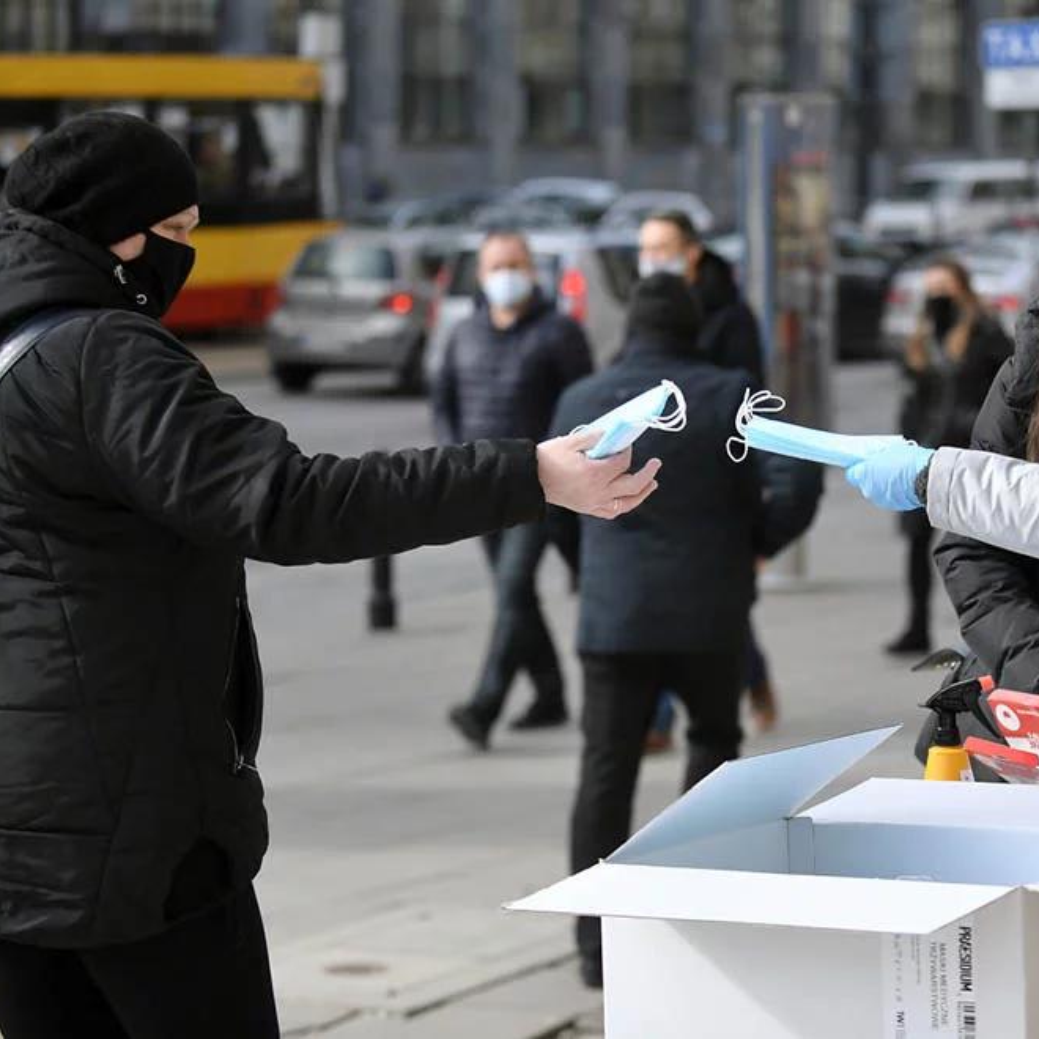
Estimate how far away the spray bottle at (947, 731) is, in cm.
359.8
